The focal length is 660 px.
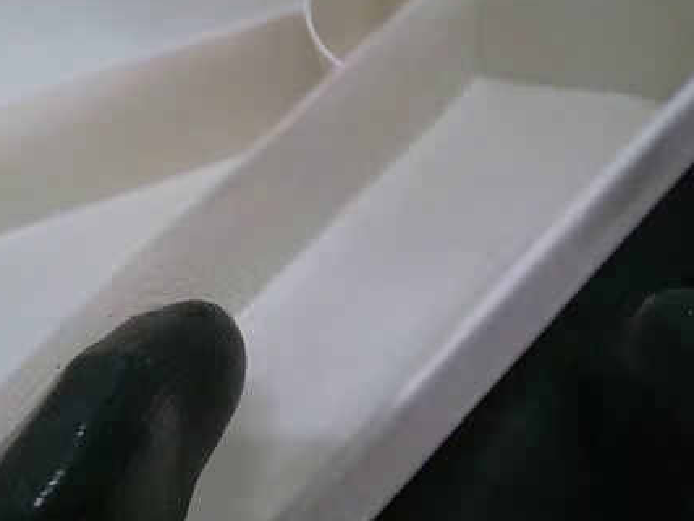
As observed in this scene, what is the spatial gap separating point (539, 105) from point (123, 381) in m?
0.128

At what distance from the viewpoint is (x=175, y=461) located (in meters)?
0.075

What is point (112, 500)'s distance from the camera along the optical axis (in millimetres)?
60

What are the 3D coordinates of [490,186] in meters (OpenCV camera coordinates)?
(0.033, -0.017, 0.152)

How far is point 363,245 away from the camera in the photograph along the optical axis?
0.499ft

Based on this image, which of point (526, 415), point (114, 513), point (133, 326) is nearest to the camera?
point (114, 513)

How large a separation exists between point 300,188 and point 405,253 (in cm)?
2.8

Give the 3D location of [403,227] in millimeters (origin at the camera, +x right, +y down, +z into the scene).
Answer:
(13, -8, 152)

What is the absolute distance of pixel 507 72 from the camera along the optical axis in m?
0.169

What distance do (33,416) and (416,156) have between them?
4.57 inches

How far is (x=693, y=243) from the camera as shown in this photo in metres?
0.139

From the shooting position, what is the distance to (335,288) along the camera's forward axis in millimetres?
146

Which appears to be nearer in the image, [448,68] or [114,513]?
[114,513]

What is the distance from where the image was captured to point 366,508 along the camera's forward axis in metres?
0.100

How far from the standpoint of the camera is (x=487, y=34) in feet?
0.544

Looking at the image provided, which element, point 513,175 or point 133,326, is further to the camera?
point 513,175

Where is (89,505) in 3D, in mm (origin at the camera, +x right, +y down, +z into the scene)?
(-23, 22, 58)

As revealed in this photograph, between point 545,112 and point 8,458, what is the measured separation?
0.139m

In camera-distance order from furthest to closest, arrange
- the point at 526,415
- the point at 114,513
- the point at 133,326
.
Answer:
the point at 526,415
the point at 133,326
the point at 114,513

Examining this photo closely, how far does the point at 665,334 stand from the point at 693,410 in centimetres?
1.2

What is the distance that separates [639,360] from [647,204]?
0.033 metres

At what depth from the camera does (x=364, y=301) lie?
142 millimetres
